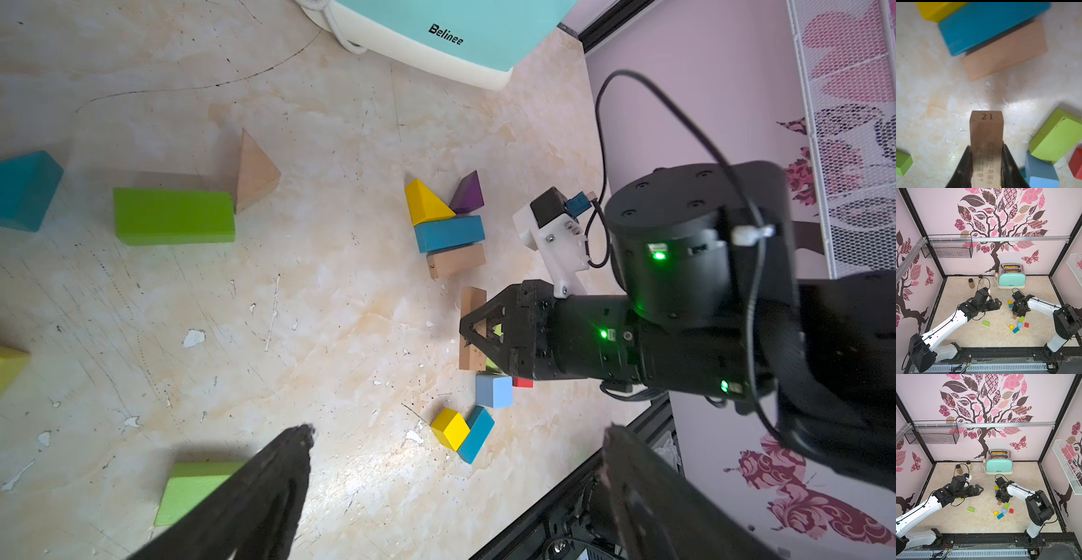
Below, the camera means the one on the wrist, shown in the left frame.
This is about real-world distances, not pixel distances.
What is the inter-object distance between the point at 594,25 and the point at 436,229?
2.092ft

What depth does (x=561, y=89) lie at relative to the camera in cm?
58.7

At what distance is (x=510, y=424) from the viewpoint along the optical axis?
0.39 m

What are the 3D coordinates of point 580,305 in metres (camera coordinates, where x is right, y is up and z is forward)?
(0.095, -0.025, 0.229)

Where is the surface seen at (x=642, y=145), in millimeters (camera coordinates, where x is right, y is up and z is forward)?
(394, 237, 643)

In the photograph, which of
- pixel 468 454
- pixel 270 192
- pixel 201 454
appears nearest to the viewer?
pixel 201 454

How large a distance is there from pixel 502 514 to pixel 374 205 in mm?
359

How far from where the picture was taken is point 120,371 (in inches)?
7.89

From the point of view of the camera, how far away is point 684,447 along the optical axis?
25.17 inches

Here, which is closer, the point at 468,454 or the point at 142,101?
the point at 142,101

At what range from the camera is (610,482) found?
0.09 m

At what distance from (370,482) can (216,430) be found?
131 millimetres

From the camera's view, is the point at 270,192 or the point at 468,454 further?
the point at 468,454

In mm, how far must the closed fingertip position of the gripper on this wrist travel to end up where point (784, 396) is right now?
161

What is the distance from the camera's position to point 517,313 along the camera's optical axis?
9.35 inches

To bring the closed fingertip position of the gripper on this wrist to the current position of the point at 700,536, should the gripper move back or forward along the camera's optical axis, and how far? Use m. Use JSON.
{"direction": "back", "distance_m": 0.036}

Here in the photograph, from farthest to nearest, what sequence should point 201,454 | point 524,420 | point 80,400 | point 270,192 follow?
point 524,420 → point 270,192 → point 201,454 → point 80,400

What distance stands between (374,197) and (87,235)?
0.20 metres

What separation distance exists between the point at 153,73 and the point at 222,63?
48 mm

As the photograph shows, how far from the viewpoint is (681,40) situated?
57.7cm

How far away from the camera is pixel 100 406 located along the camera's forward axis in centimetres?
19.3

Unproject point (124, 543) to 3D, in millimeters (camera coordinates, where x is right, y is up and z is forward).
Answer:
(-200, -158, 191)

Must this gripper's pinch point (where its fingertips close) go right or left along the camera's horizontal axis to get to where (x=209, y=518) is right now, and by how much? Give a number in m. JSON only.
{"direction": "left", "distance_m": 0.048}

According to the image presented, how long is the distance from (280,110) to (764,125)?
0.71 metres

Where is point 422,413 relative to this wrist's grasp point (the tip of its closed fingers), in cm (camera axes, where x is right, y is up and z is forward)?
(-2.9, -8.9, 22.6)

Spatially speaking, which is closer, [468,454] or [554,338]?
[554,338]

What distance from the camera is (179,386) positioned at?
21.6cm
